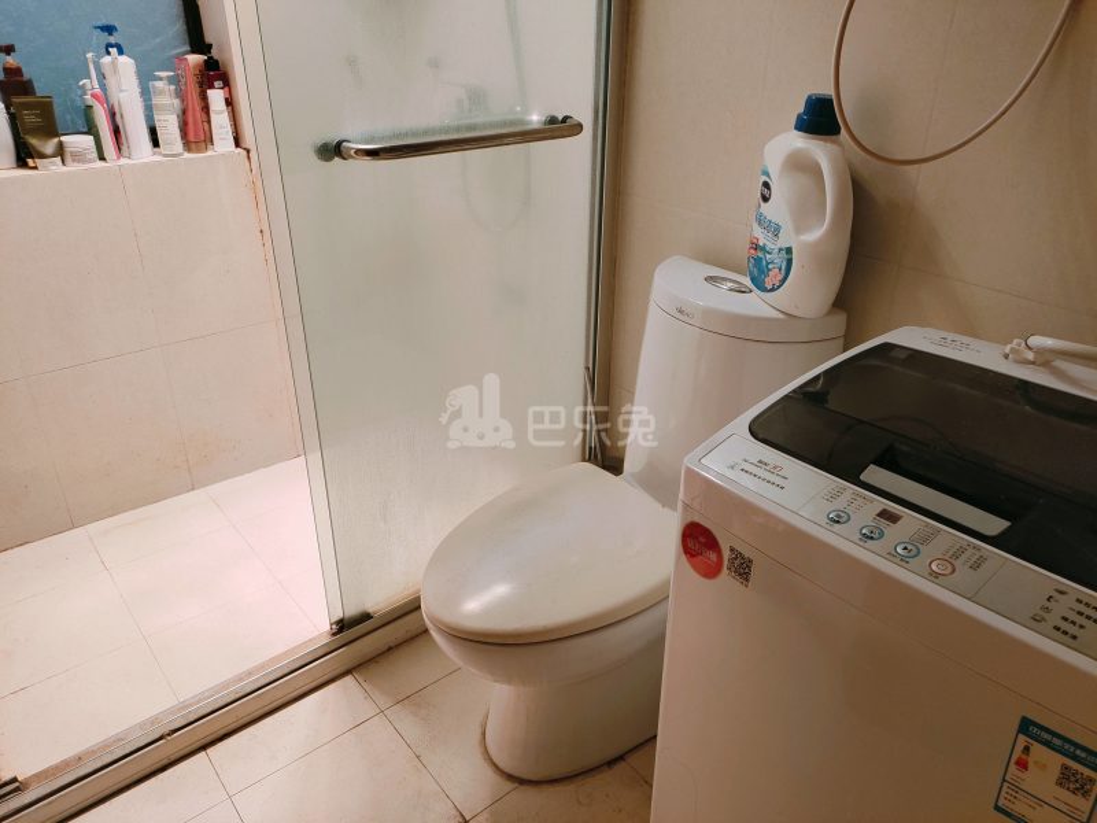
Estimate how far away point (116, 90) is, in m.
1.734
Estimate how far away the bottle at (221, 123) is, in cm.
192.1
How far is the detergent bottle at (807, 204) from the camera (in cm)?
117.8
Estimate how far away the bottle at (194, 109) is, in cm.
184.0
